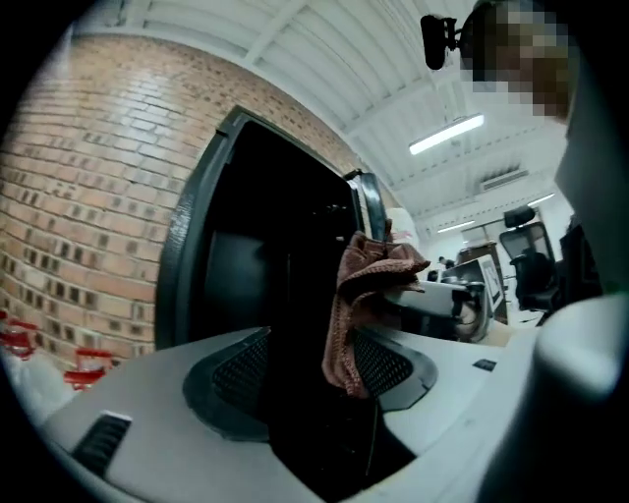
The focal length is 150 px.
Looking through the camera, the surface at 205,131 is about 0.475 m away.
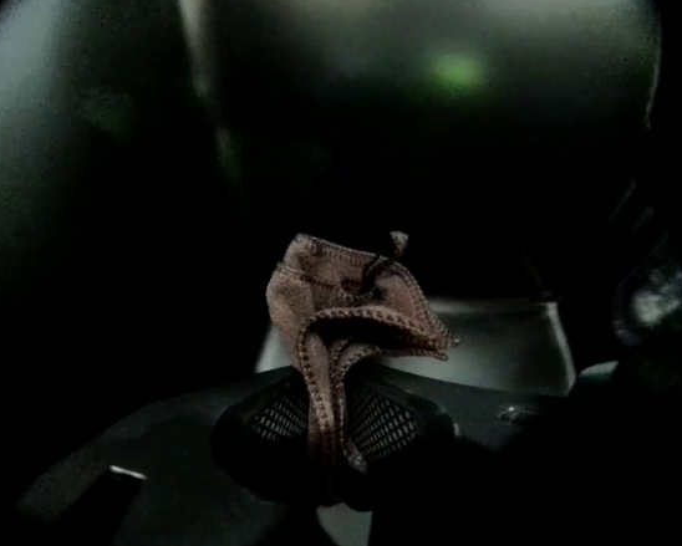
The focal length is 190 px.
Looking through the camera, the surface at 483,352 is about 0.128 m away.
